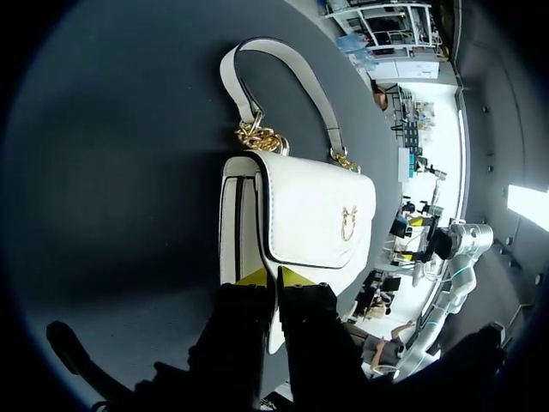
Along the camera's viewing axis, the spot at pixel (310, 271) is 13.3 centimeters out.
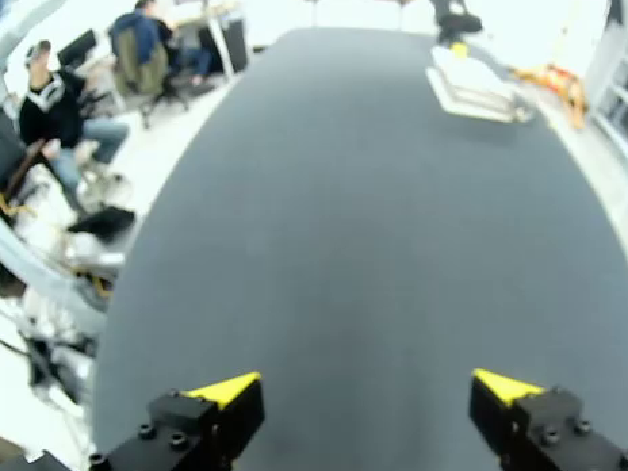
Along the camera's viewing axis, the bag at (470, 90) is 39.4 centimeters out.
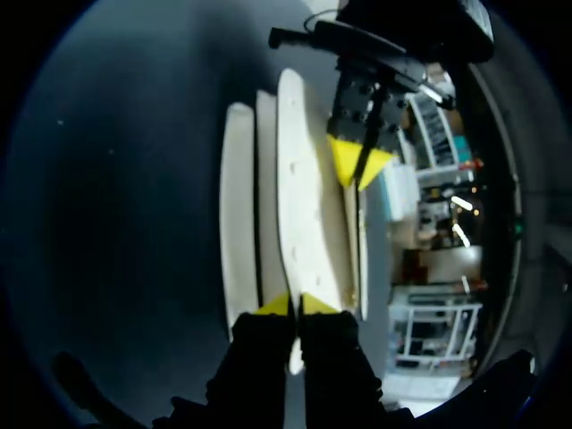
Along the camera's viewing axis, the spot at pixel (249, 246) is 13.9 centimeters out.
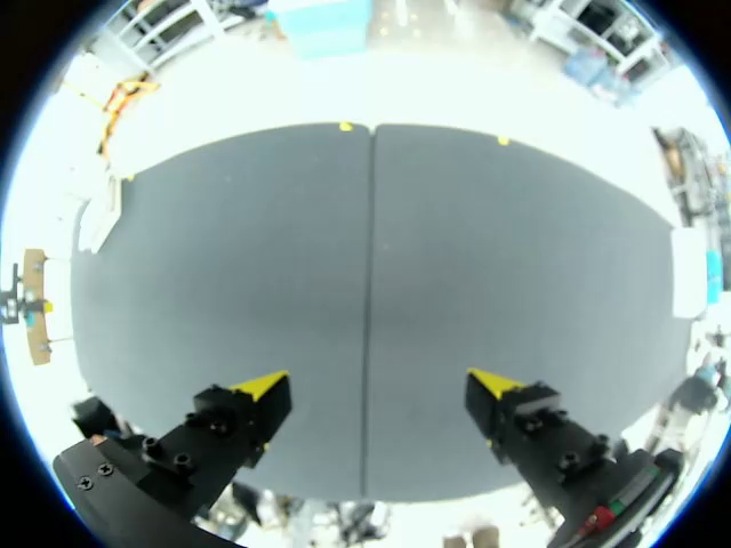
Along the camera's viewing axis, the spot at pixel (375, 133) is 32.7 centimeters out.
